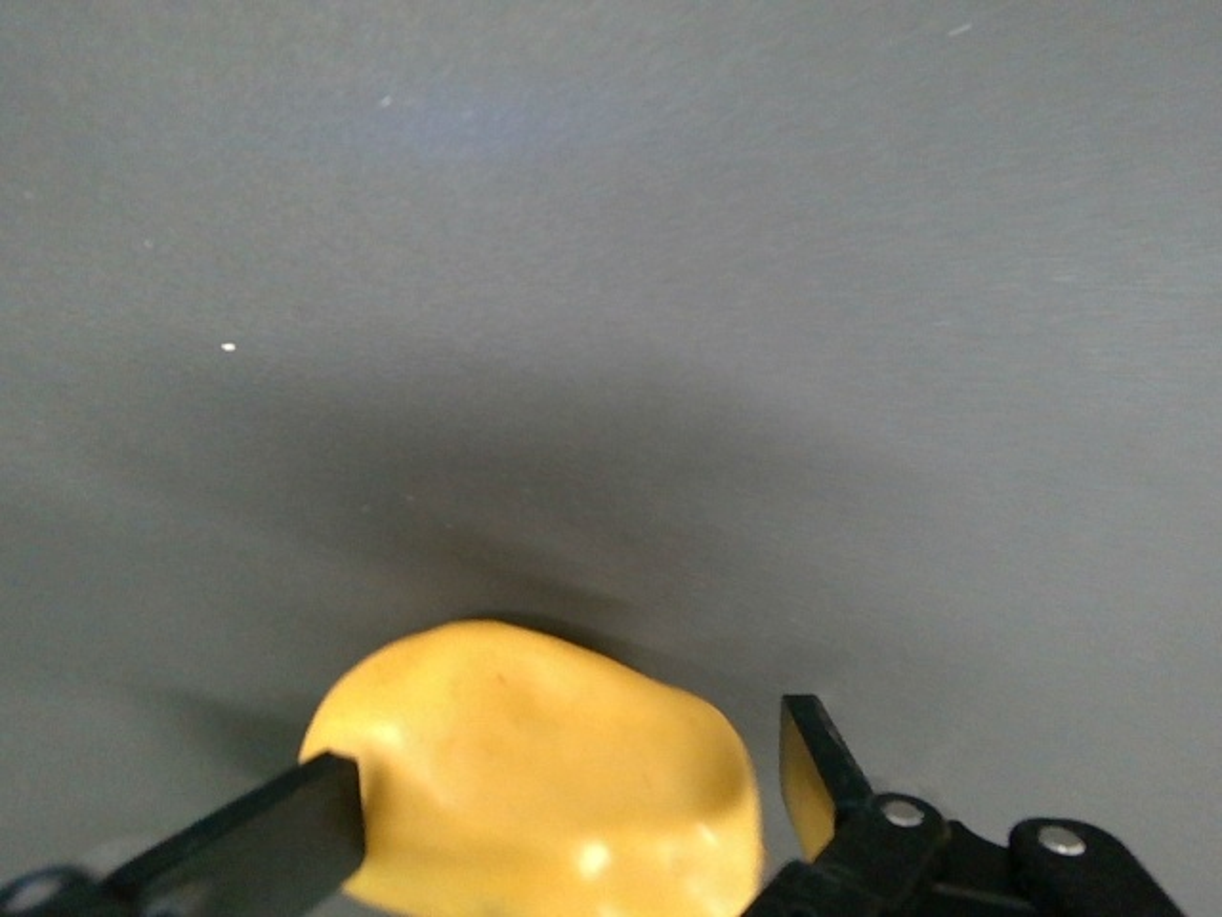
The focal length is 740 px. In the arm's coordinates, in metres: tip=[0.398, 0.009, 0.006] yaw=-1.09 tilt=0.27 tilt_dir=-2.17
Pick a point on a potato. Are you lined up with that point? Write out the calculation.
Potato: pixel (547, 772)
Where the gripper would land: (570, 746)
Gap right in the image ≈ -0.006 m
Gap up in the image ≈ 0.015 m (measured in the arm's xy plane; from this camera angle, the point appears below the landing spot)
Image right, in the arm's axes = (cos(yaw), sin(yaw)) = (cos(-1.09), sin(-1.09)) = (0.462, -0.887)
Image up, in the arm's axes = (-sin(yaw), cos(yaw)) = (0.887, 0.462)
Move = gap right × image right + gap up × image up = -0.006 × (0.462, -0.887) + 0.015 × (0.887, 0.462) = (0.011, 0.012) m
Target = tip + move = (0.398, 0.009) + (0.011, 0.012) = (0.409, 0.021) m
Distance to move = √(0.011² + 0.012²) = 0.016 m
Lined up (within 0.02 m)? 0.016 < 0.02, so yes
